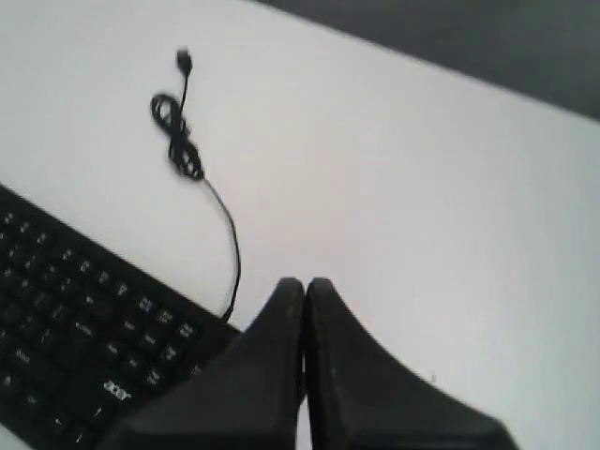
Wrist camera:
Question: What is the true 3D distance from the spot at pixel (458, 271) to the spot at pixel (380, 229)? Use a full sentence.
Answer: Taking depth into account, the spot at pixel (458, 271) and the spot at pixel (380, 229) are 7.3 centimeters apart.

Question: Looking at this photo, is the spot at pixel (58, 261) farther from the camera than the spot at pixel (539, 117)? Return a boolean.
Answer: False

Question: From where this photo was taken, how far away is the spot at pixel (380, 229)? Use a full sentence.
Answer: The picture puts the spot at pixel (380, 229) at a depth of 40.5 centimeters.

Question: From where this photo was taken, how far away is the spot at pixel (585, 177)? Use a full sentence.
Answer: Measured from the camera, the spot at pixel (585, 177) is 42.3 centimeters away.

Question: At what distance from the camera does the spot at pixel (201, 305) appear? Use a full sentence.
Answer: The range from the camera to the spot at pixel (201, 305) is 37.7 centimeters.

Question: From where this photo was taken, how far away is the spot at pixel (458, 271)? Use a full sentence.
Answer: The spot at pixel (458, 271) is at a depth of 38.5 centimeters.

Question: How far are the spot at pixel (201, 305) and the spot at pixel (539, 117) from each other? Use a full sentence.
Answer: A string stretched from the spot at pixel (201, 305) to the spot at pixel (539, 117) would measure 36.6 centimeters.

